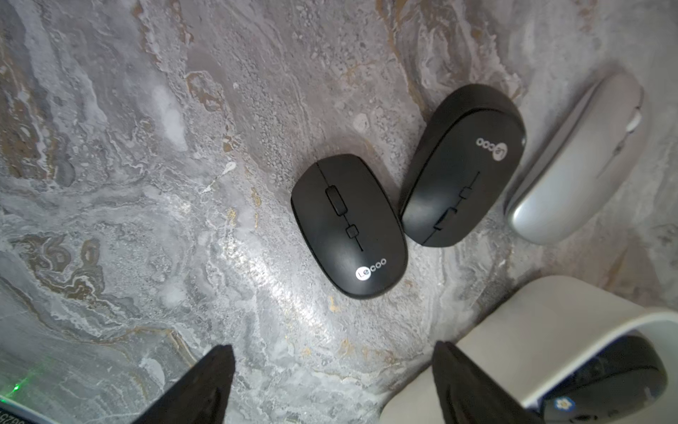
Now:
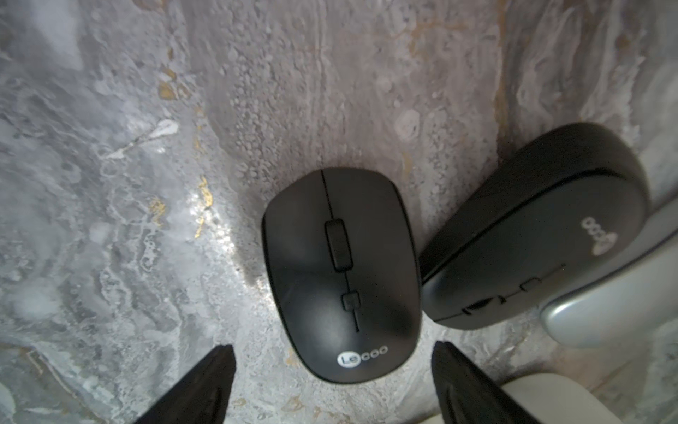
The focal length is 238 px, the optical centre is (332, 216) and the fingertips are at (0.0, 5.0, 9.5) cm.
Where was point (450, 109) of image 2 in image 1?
[383, 105]
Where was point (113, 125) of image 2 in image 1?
[204, 173]
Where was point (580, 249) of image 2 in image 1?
[486, 160]
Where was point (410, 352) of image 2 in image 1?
[405, 261]
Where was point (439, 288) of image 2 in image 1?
[412, 216]
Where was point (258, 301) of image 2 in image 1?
[301, 264]
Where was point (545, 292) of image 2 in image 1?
[489, 200]
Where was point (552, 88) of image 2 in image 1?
[443, 72]
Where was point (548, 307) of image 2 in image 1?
[509, 215]
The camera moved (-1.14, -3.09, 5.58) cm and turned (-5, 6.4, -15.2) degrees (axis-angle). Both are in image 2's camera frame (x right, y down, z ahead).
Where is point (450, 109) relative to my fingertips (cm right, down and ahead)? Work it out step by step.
In image 1: (383, 105)
Lens distortion: small
With the camera's turn undone = (383, 105) rotated by (5, -6.4, 15.2) degrees = (388, 96)
Disparity in x = 388 - 450 = -62 px
Pixels from centre = 388 - 332 = 56 px
Depth = (focal length × move right - pixels from centre × move ahead) / disparity = (238 × (-1.14) - 56 × 5.58) / (-62) = (-271.32 - 312.48) / (-62) = -583.8 / (-62) = 9.4 cm
Right of the camera ≈ 4.7 cm
Down from the camera ≈ -4.0 cm
Offset = (right, down, depth) - fingertips = (4.7, -4.0, 9.4) - (0.0, 5.0, 9.5) = (4.7, -9.0, -0.1) cm
Is that point where the fingertips would close? no
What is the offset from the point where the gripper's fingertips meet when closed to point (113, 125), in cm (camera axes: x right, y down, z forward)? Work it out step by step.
In image 1: (204, 173)
Lens distortion: small
With the camera's turn undone = (204, 173) rotated by (5, -6.4, 15.2) degrees = (184, 108)
Disparity in x = 184 - 113 = 71 px
Pixels from centre = 184 - 332 = -148 px
Depth = (focal length × move right - pixels from centre × move ahead) / disparity = (238 × (-1.14) - (-148) × 5.58) / 71 = (-271.32 - (-825.84)) / 71 = 554.52 / 71 = 7.8 cm
Right of the camera ≈ -7.2 cm
Down from the camera ≈ -2.8 cm
Offset = (right, down, depth) - fingertips = (-7.2, -2.8, 7.8) - (0.0, 5.0, 9.5) = (-7.2, -7.8, -1.7) cm
Is that point where the fingertips would close? no
